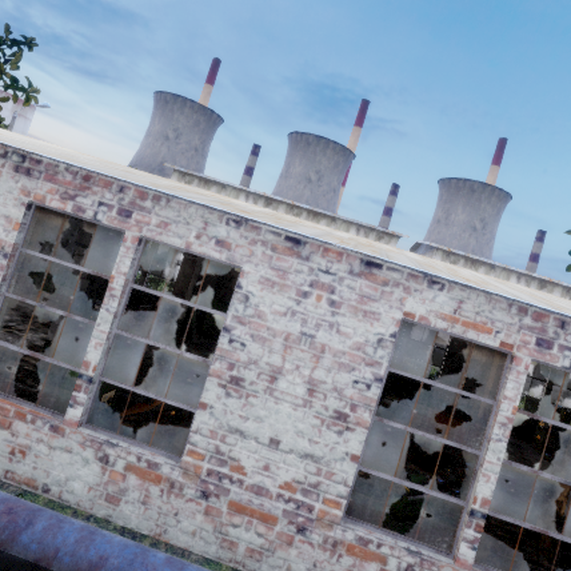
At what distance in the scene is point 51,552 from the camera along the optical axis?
4.79 metres

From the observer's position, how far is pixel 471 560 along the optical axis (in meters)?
6.24

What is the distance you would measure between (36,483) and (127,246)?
3919 millimetres

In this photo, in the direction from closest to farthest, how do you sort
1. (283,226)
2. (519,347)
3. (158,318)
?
(519,347), (283,226), (158,318)

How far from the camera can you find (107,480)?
7198 mm

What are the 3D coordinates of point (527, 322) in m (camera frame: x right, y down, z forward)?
(3.58, 0.54, 5.99)

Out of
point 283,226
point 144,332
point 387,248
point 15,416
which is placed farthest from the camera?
point 144,332

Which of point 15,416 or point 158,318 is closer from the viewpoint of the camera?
point 15,416

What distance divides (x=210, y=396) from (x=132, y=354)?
8.42 feet

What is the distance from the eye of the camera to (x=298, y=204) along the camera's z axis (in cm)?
2856

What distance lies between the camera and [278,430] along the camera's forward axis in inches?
264

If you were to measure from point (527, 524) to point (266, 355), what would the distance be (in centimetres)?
456

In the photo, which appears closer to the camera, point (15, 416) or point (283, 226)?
point (283, 226)

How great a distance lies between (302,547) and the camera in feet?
21.9

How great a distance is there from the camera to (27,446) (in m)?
7.42

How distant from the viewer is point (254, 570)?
682 centimetres

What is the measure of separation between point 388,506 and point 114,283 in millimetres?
6046

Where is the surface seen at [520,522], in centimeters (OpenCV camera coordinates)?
(347, 345, 621)

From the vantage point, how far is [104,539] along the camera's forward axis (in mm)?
4941

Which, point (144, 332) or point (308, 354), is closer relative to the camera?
point (308, 354)

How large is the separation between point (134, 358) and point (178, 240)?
9.88 ft

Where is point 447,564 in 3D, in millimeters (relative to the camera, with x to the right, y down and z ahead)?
(2374, 4010, 6306)

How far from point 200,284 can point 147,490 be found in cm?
1321
